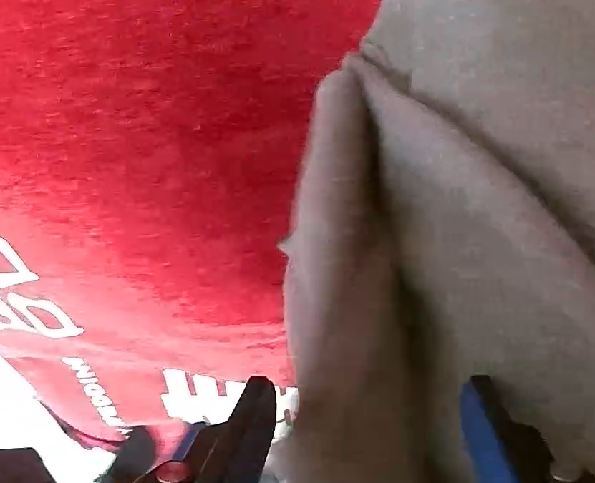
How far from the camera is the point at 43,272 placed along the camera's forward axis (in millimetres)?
406

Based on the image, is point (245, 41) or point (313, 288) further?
point (245, 41)

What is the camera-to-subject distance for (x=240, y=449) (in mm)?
89

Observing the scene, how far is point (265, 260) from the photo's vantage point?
403 millimetres

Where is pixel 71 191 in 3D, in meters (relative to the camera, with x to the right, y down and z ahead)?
(-0.178, -0.041, 0.313)

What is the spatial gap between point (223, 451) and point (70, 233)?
331 millimetres

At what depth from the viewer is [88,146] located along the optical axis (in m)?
0.280

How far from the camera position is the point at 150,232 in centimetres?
35.6

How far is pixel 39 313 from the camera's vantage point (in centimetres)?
47.6

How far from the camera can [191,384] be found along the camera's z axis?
29.07 inches

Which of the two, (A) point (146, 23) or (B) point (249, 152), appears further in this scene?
(B) point (249, 152)

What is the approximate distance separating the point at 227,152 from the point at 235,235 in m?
0.088

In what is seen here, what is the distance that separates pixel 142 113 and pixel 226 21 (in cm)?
8.0

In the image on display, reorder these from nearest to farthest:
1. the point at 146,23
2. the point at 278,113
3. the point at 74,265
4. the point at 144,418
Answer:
the point at 146,23 < the point at 278,113 < the point at 74,265 < the point at 144,418

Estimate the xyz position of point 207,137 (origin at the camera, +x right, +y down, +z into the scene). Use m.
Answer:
(-0.061, -0.069, 0.287)

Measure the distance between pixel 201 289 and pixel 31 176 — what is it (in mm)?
200

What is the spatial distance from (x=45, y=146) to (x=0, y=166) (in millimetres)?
56

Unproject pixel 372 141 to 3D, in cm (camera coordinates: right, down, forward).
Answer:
(2.5, -3.5, 14.8)

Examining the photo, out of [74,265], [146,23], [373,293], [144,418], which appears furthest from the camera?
[144,418]

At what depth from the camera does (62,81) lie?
0.784 ft

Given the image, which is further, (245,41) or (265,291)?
(265,291)

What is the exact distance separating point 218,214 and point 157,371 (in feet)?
1.517

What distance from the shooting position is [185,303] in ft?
1.476
